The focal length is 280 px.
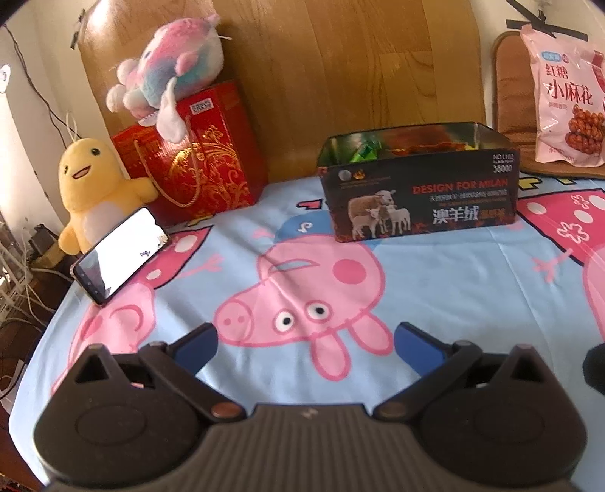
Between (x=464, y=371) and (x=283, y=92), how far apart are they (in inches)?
18.26

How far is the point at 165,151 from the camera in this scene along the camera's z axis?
36.4cm

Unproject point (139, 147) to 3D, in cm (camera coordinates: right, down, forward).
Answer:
(-26.7, -17.7, 35.8)

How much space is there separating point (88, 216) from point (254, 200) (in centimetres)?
26.0

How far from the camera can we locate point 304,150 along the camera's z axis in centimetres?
46.7

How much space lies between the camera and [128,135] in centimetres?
34.4

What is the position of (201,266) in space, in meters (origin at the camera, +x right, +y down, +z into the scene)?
(-0.128, 0.007, 0.316)

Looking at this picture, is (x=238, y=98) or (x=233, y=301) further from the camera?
(x=238, y=98)

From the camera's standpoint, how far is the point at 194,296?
0.905ft

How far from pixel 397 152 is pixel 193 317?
0.307 m

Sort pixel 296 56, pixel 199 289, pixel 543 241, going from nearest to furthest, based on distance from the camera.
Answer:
1. pixel 543 241
2. pixel 199 289
3. pixel 296 56

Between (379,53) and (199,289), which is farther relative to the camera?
(379,53)

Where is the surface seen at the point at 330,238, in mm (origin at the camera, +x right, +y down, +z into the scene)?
(22, -23, 297)

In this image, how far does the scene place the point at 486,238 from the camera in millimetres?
232

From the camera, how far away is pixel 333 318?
0.215 meters

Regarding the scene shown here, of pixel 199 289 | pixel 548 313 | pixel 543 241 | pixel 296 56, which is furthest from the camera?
pixel 296 56

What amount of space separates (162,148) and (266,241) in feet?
0.758

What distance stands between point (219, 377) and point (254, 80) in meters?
0.437

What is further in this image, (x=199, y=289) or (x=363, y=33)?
(x=363, y=33)

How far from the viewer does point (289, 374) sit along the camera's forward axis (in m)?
0.185

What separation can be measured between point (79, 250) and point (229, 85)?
1.152ft

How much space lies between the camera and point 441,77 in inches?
13.69

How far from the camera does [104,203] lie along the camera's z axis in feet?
1.039
